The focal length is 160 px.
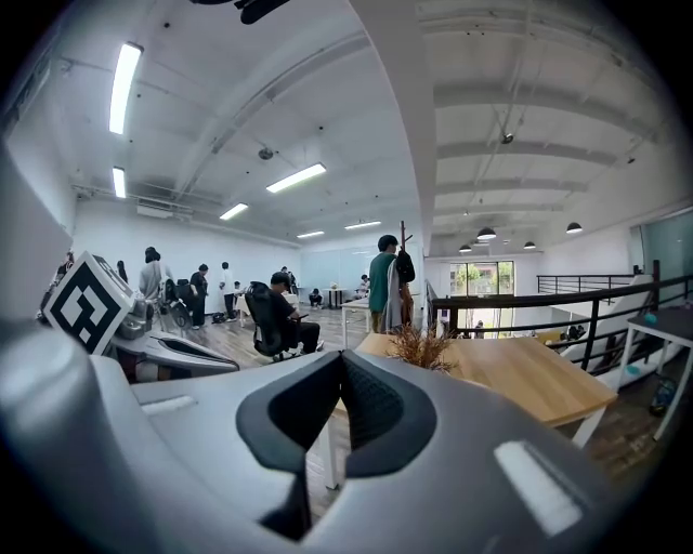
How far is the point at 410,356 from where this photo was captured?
539 millimetres

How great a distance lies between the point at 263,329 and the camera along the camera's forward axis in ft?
5.540

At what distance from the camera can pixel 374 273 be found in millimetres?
1972

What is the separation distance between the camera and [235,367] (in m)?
0.155

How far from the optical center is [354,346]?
287.1cm

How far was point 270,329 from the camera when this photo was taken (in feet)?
5.467

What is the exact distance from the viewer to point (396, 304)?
1.535m

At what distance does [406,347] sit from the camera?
0.555 metres

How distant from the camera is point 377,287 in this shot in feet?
6.325
